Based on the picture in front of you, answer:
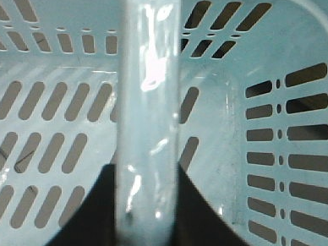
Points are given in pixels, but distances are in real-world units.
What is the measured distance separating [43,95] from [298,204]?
0.655 ft

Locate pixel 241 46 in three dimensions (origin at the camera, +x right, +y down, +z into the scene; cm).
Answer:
(5.3, -5.3, 28.6)

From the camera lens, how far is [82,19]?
0.792 ft

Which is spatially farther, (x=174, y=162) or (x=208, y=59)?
(x=208, y=59)

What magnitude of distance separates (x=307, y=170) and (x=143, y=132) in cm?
17.5

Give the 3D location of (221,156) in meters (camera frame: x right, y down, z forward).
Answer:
(0.045, 0.025, 0.332)

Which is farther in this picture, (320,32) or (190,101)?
(190,101)

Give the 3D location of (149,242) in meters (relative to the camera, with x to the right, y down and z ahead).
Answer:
(-0.003, 0.024, 0.086)

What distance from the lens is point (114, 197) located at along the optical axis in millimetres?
91

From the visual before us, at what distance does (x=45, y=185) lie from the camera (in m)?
0.32

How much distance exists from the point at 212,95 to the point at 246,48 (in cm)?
6.1

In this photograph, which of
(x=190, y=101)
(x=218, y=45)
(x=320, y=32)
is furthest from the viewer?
(x=190, y=101)

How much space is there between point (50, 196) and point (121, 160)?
244 mm

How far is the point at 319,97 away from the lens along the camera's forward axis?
24.0cm

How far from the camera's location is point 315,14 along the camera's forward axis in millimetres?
214

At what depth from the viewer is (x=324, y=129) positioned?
235 millimetres

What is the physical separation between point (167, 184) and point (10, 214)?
0.849 feet

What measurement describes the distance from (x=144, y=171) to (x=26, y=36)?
0.746 feet

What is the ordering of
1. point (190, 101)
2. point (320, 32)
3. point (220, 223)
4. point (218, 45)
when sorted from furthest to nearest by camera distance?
point (190, 101)
point (218, 45)
point (320, 32)
point (220, 223)

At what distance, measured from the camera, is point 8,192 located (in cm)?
31.7

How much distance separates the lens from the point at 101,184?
0.318 ft

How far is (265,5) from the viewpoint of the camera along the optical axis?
23.3 centimetres
